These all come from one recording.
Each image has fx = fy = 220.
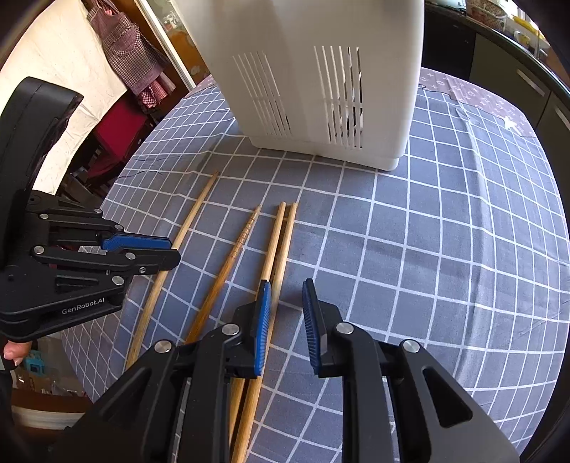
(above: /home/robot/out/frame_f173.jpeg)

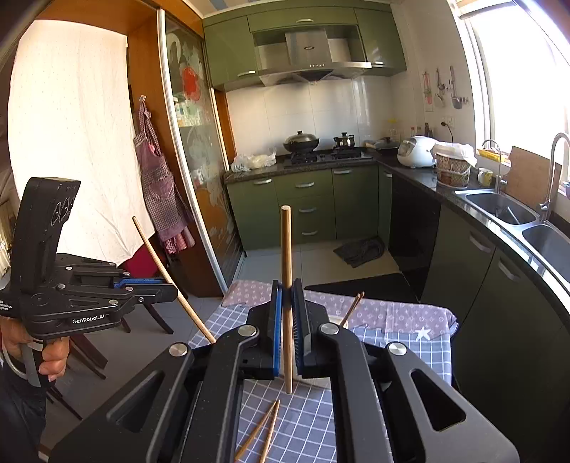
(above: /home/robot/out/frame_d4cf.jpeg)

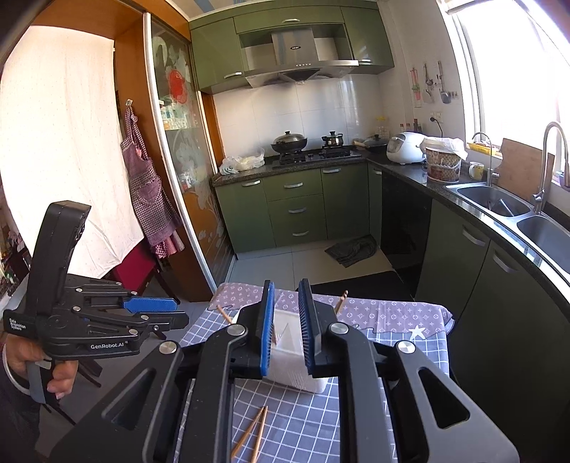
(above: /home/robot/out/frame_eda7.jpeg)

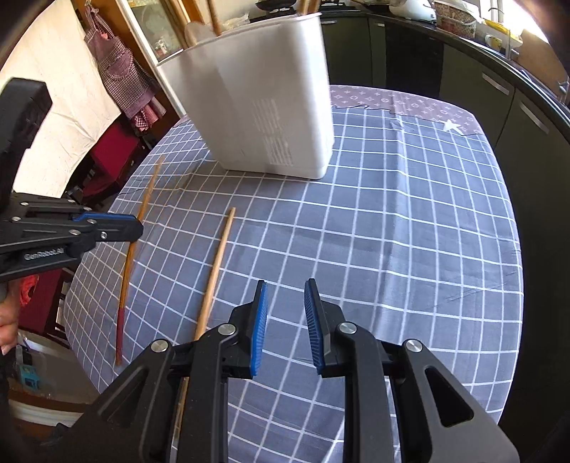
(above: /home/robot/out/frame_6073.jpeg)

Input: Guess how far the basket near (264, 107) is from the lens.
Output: Approximately 15 centimetres.
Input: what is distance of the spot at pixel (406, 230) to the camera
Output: It's about 17 centimetres away.
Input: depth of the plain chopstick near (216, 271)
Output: Around 19 centimetres.
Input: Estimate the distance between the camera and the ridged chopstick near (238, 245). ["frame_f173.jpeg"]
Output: Estimated at 15 centimetres.
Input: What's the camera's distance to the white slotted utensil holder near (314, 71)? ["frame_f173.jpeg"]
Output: Depth: 10 centimetres.
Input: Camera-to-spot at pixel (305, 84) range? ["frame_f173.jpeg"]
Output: Estimated at 11 centimetres.
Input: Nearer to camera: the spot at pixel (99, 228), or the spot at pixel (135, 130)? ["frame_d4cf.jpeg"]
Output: The spot at pixel (99, 228), by the look of it.
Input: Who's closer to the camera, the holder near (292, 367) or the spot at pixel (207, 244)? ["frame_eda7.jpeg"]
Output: It looks like the holder near (292, 367) is nearer.
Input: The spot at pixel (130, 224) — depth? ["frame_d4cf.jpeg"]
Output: Roughly 101 centimetres from the viewpoint.
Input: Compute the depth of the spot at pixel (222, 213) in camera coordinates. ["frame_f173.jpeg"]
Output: Estimated at 17 centimetres.
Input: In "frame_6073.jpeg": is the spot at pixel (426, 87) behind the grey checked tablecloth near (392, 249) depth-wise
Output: yes
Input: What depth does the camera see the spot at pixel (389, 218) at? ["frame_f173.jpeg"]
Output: I'd say 13 centimetres.
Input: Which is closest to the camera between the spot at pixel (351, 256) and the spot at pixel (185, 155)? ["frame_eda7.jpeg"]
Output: The spot at pixel (185, 155) is the nearer one.
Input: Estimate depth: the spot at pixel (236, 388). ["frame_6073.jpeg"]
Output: About 14 centimetres.
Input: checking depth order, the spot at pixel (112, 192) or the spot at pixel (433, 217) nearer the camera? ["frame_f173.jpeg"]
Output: The spot at pixel (433, 217) is nearer.
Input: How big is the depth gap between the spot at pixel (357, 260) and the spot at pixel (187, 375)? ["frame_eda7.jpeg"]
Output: 171 centimetres farther.
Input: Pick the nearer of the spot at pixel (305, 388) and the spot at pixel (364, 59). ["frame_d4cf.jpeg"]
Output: Should be the spot at pixel (305, 388).
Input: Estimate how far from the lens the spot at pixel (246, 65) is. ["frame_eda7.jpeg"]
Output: The camera is 146 centimetres from the spot at pixel (246, 65).
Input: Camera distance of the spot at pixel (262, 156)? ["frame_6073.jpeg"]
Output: Around 21 centimetres.
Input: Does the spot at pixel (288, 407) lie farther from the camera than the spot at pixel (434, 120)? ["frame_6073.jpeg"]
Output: no
